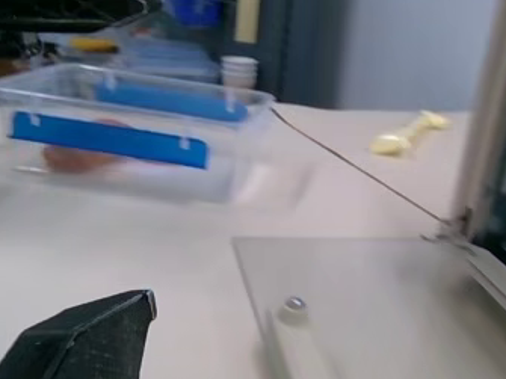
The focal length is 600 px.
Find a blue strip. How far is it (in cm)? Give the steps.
Position in the image: (30, 126)
Edge pixels: (14, 123), (206, 155)
Size in pixels = sqrt((206 - 14)^2 + (155 - 123)^2) = 195 px
Actual size ≈ 13.5 cm
Depth = focal length * actual size / size in pixels = 600 * 13.5 / 195 = 41.5 cm
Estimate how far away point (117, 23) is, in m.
0.330
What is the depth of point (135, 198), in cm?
47.0
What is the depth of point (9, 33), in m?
0.329
